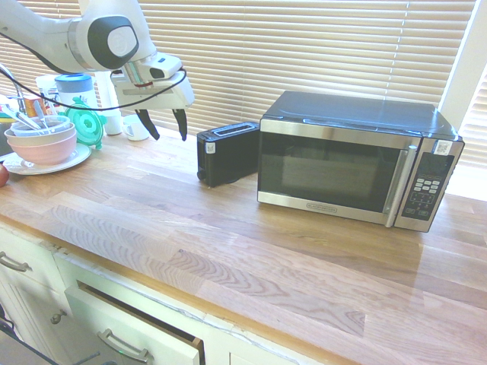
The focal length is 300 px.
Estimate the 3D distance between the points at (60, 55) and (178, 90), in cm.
22.2
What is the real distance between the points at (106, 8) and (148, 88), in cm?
18.3
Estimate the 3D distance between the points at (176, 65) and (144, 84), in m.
0.084
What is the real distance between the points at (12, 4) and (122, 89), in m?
0.254
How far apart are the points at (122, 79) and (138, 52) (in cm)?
10.5
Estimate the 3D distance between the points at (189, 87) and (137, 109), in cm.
16.6
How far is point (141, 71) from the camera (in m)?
0.632
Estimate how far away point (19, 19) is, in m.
0.495
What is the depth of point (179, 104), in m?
0.688
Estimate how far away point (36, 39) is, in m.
0.530
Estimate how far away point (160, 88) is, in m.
0.677
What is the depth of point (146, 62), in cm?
62.7
